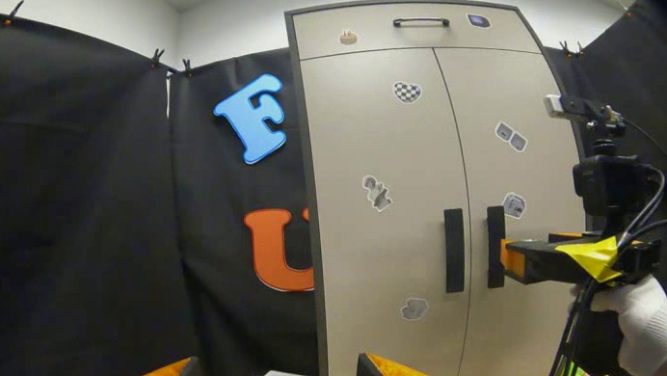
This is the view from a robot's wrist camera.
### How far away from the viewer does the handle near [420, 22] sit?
Close to 516mm.

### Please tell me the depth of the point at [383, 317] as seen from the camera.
470mm or so.

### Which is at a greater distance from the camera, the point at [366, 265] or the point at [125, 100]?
The point at [125, 100] is farther.

